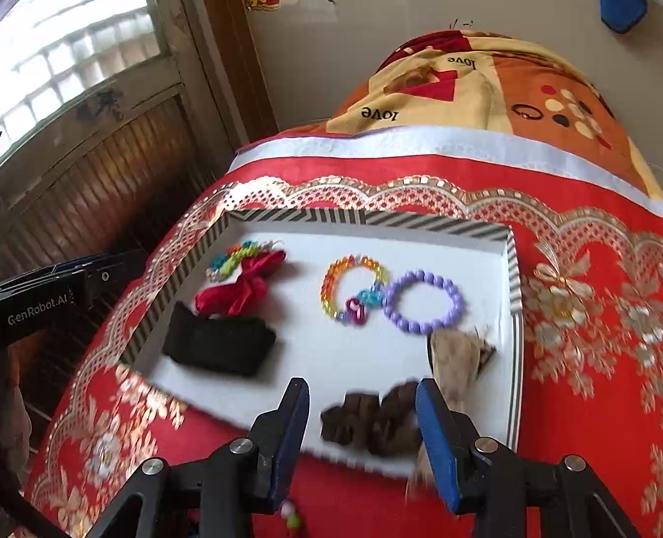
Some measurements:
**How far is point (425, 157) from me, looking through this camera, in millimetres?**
334 millimetres

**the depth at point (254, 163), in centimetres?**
44.1 centimetres

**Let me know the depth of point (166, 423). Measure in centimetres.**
21.6 centimetres

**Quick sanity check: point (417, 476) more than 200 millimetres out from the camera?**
no

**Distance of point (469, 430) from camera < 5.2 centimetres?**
no

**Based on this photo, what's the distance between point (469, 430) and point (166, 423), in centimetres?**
25.0 centimetres

